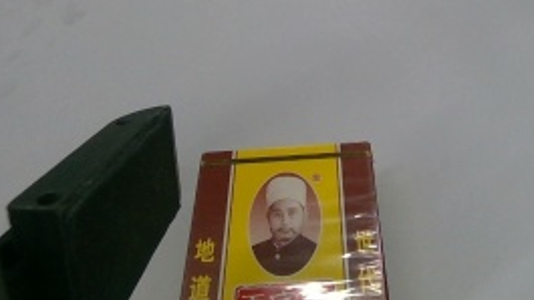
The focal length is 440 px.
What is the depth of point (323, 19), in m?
0.225
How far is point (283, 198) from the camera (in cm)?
13.9
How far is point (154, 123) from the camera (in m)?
0.085
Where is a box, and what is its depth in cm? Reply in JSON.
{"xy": [285, 260], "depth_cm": 12.6}
